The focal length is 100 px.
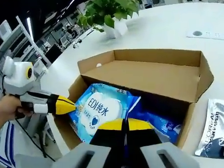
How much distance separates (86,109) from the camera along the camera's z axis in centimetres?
19.4

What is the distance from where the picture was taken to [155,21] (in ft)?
1.60

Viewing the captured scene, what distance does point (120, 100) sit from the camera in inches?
6.07

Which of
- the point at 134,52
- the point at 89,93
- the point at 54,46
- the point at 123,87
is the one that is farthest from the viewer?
the point at 54,46

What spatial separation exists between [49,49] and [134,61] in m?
2.75

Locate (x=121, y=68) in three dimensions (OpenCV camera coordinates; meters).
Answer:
(0.024, -0.041, 0.274)

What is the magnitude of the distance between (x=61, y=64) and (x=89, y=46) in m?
0.36

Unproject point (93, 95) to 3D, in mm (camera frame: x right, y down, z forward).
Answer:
(-37, 24, 205)

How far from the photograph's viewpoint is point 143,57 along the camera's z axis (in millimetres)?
291

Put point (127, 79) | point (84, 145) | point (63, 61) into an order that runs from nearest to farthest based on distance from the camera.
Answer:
point (84, 145)
point (127, 79)
point (63, 61)

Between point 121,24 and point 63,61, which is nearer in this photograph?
point 121,24

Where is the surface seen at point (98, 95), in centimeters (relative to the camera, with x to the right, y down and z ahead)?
(-2.5, 2.2, 19.7)

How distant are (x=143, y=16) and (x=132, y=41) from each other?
39.7 cm

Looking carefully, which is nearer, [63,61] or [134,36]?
[134,36]

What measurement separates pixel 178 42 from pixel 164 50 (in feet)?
0.41

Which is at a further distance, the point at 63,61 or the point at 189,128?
the point at 63,61

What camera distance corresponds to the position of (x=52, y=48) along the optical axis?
232.0cm

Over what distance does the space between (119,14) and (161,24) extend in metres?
0.23

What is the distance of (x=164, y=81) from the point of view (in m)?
0.16

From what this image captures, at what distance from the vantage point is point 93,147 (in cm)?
6.2

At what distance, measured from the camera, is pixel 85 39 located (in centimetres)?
108.3

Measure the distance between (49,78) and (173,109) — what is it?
107.1 centimetres

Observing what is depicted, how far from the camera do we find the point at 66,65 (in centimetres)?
82.0
